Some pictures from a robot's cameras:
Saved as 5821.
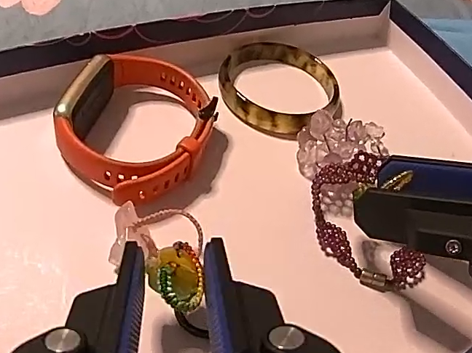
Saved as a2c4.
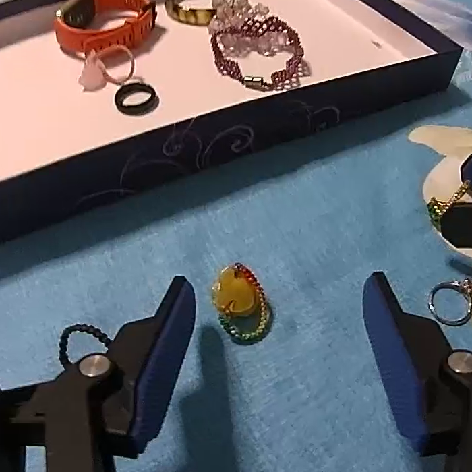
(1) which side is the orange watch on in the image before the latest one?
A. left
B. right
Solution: A. left
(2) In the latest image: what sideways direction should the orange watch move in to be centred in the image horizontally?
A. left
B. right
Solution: B. right
